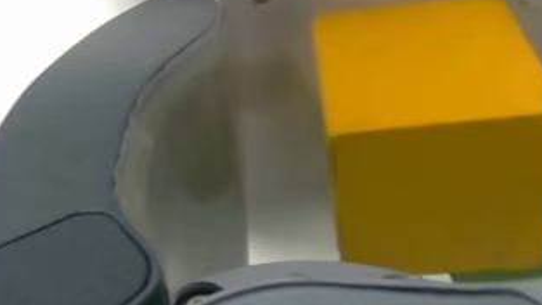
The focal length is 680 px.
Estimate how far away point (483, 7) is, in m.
0.138
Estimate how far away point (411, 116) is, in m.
0.112
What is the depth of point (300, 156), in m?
0.169
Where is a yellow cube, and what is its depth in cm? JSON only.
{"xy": [445, 116], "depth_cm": 11.1}
